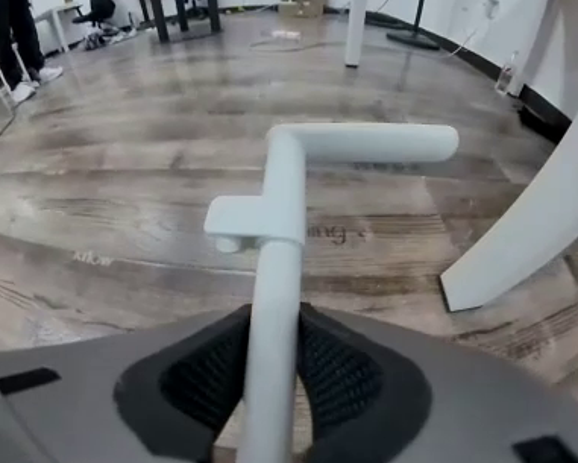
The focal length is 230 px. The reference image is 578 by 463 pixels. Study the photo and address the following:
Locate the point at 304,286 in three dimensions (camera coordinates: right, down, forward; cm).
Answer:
(1.9, 6.7, 28.3)

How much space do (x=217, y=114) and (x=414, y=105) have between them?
1.871 feet

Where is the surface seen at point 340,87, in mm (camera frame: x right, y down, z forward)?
(166, -444, 620)

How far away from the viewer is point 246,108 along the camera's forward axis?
528 millimetres

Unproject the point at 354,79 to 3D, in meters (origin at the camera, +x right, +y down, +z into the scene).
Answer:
(0.229, -0.510, 0.663)

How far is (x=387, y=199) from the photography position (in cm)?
36.4

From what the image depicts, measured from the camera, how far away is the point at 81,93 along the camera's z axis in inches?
26.69

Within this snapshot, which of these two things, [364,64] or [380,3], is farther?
[380,3]

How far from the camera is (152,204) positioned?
1.142 ft

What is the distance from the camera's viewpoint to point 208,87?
615mm

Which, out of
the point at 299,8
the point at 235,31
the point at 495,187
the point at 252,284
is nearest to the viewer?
the point at 252,284

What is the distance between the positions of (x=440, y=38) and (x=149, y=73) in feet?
6.552

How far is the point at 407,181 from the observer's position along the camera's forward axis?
38.9cm

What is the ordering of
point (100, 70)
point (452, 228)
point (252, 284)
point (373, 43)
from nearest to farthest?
point (252, 284), point (452, 228), point (100, 70), point (373, 43)

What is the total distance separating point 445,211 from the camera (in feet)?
1.151

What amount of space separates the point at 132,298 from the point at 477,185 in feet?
2.040

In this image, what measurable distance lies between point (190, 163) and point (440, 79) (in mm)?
1044

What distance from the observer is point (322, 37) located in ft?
3.581

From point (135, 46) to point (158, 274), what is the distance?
194.1cm

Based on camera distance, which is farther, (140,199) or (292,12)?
(292,12)

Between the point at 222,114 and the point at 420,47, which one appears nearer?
the point at 222,114

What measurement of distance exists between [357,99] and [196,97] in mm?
473

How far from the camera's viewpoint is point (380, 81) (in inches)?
26.35
